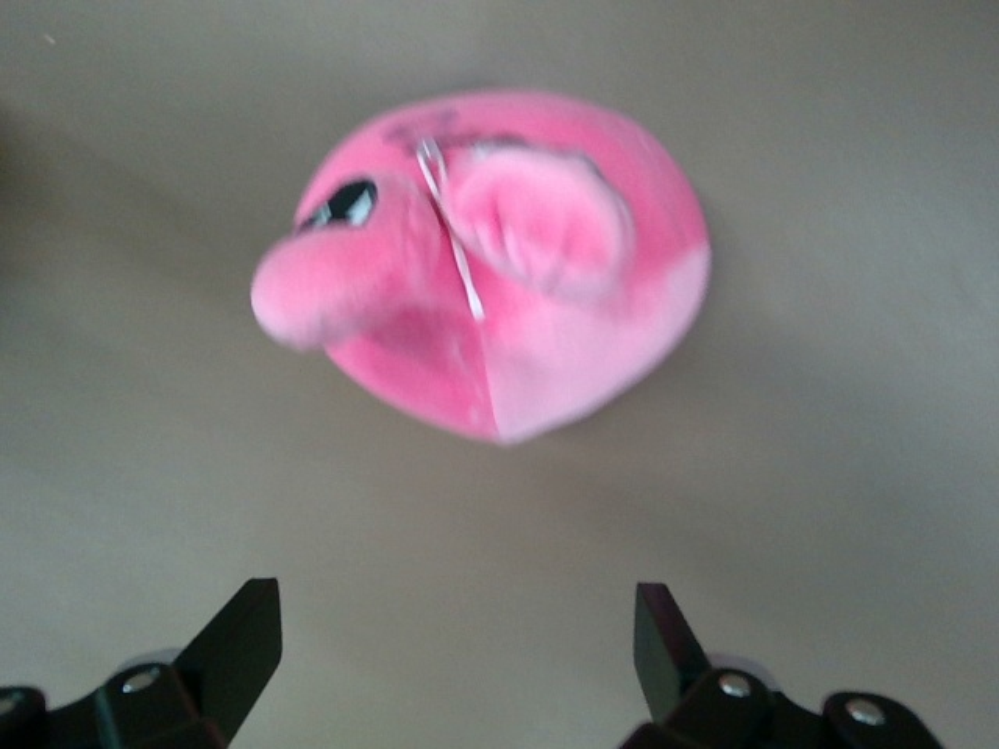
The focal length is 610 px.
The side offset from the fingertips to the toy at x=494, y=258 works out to 8 mm right.
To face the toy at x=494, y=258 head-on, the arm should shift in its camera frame up.
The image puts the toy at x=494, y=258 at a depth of 155 mm.
